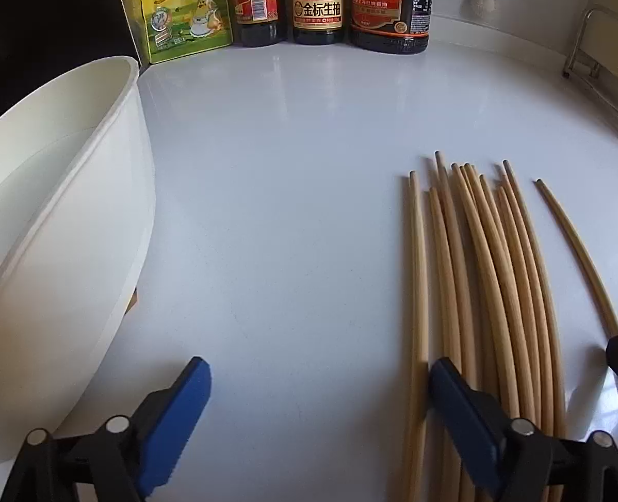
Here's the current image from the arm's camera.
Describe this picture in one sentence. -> A gripper with blue-padded fingers reaches over a white counter with a bunch of thin wooden sticks on the right, a cream basin on the left, and a packet and dark bottles at the back.
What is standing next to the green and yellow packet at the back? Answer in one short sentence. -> A dark sauce bottle is standing next to the green and yellow packet.
how much deeper in the frame is the spot at x=279, y=94 than the spot at x=247, y=450
(Unit: cm) -> 14.8
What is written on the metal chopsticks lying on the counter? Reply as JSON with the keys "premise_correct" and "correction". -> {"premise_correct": false, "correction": "The sticks on the counter are plain and look wooden, not metal, and no writing can be seen on them."}
For this image, is the camera closer to the spot at x=394, y=485 or not, when compared with the spot at x=236, y=173? Write 1 for yes and 0 for no. -> 1
Depth reading at the spot at x=240, y=279 in cm? -> 14.3
From the camera, how far is the white worktop at x=295, y=199 in cm? -> 17.1
